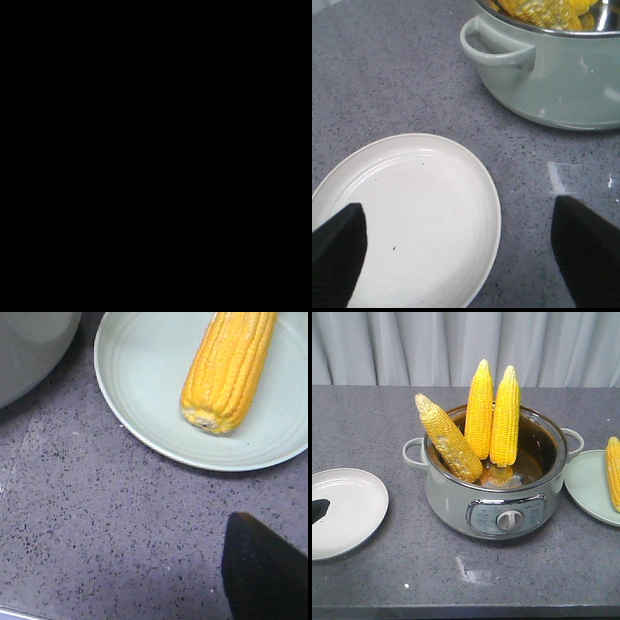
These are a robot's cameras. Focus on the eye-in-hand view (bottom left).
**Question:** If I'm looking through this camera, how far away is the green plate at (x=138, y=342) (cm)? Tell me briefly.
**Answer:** 35.5 cm or so.

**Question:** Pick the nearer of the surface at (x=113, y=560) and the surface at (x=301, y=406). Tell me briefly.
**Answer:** The surface at (x=113, y=560), I think.

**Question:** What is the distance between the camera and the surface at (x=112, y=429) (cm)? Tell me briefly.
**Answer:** Roughly 33.0 cm.

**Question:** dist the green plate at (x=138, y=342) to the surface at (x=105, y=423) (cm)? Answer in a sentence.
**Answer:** That's roughly 8.0 cm.

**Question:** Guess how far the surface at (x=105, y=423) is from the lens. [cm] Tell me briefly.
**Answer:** Estimated at 33.2 cm.

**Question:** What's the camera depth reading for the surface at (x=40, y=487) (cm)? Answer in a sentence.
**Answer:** I'd estimate 30.4 cm.

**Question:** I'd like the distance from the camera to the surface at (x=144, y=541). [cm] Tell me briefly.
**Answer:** Roughly 29.9 cm from the viewpoint.

